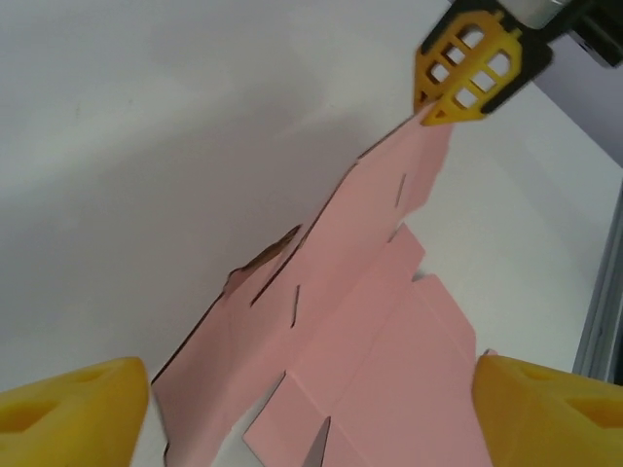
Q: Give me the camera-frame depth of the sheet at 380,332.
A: 31.4 cm
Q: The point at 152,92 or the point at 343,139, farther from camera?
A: The point at 343,139
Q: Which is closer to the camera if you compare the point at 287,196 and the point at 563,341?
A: The point at 287,196
